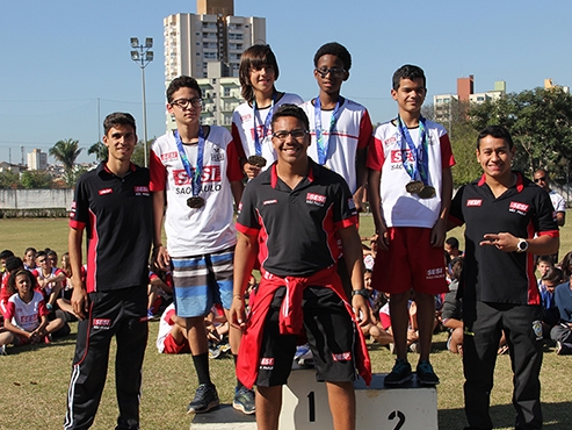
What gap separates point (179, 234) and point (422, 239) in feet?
5.92

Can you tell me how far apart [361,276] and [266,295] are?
24.3 inches

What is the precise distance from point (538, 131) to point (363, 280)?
58952 millimetres

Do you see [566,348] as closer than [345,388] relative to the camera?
No

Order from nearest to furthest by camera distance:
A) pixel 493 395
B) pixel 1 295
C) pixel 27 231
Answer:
pixel 493 395
pixel 1 295
pixel 27 231

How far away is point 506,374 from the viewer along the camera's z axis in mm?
7609

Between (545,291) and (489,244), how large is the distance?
5.00 metres

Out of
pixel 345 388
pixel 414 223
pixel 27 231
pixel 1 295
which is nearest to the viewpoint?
pixel 345 388

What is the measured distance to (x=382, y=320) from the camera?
9.82 metres

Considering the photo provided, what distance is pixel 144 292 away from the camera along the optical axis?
5.44m

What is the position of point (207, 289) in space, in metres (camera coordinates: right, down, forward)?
(-0.59, 0.56, 5.58)

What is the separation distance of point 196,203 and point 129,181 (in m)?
0.52

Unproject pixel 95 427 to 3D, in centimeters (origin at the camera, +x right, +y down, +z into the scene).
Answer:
(-154, 172, 602)

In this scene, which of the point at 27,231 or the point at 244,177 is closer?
the point at 244,177

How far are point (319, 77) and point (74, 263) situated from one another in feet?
7.37

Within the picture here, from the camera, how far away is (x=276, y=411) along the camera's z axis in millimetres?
4723

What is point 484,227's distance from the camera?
5224 mm

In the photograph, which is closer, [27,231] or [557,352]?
[557,352]

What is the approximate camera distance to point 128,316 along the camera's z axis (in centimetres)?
535

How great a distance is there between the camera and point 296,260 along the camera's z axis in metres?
4.65

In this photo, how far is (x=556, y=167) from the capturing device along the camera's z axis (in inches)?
2480

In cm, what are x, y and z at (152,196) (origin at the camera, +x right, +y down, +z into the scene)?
(-99, -13, 555)

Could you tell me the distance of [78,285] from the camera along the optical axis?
17.3 ft
